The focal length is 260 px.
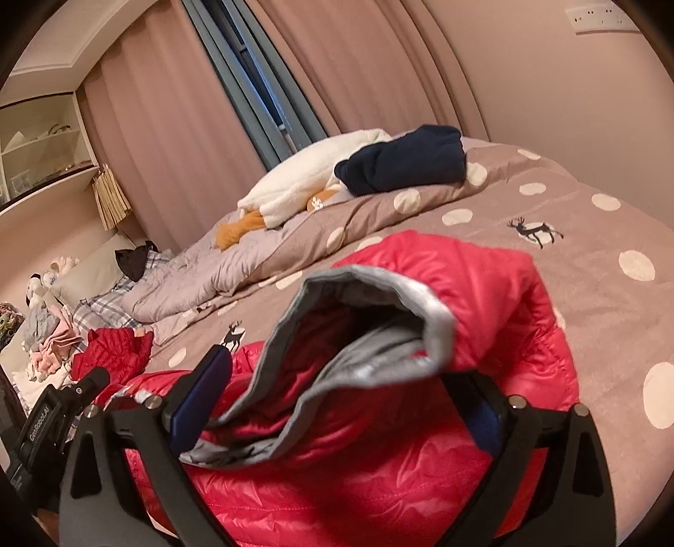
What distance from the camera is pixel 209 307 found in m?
0.69

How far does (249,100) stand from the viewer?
111.5cm

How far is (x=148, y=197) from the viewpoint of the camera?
1.37m

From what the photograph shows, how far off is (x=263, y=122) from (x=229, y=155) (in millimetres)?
284

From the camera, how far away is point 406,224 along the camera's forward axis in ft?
1.86

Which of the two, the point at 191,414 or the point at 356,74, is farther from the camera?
the point at 356,74

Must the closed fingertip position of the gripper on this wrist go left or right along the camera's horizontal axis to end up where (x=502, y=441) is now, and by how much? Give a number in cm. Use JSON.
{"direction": "right", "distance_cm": 4.6}

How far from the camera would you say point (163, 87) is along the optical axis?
1.00 meters

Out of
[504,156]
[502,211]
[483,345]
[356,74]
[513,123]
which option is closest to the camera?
[483,345]

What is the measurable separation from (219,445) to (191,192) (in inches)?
66.16

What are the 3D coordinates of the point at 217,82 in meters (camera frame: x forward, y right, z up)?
(1.044, -0.682, 1.094)

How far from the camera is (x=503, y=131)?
40.27 inches

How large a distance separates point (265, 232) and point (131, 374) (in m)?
0.61

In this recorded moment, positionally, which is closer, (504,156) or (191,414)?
(191,414)

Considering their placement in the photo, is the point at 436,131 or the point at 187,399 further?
the point at 436,131

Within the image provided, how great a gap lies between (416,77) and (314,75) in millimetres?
547

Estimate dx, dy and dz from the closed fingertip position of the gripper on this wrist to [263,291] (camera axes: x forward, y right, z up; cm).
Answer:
(48.3, -18.2, -0.4)

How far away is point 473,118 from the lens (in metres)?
1.13

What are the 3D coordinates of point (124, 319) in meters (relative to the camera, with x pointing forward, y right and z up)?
(0.871, -0.982, -0.205)

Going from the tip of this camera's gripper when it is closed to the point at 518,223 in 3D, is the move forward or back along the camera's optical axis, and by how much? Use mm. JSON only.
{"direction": "forward", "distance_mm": 240}

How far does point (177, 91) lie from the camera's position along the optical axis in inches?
40.91

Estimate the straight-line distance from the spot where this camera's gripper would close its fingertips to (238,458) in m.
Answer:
0.08

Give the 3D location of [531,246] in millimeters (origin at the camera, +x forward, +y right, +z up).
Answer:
(312, 294, 43)

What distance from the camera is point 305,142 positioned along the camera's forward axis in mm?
1252

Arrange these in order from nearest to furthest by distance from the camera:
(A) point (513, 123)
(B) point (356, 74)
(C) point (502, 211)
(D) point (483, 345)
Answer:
(D) point (483, 345)
(C) point (502, 211)
(A) point (513, 123)
(B) point (356, 74)

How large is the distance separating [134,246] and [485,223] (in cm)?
208.4

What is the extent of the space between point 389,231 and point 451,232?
0.509 ft
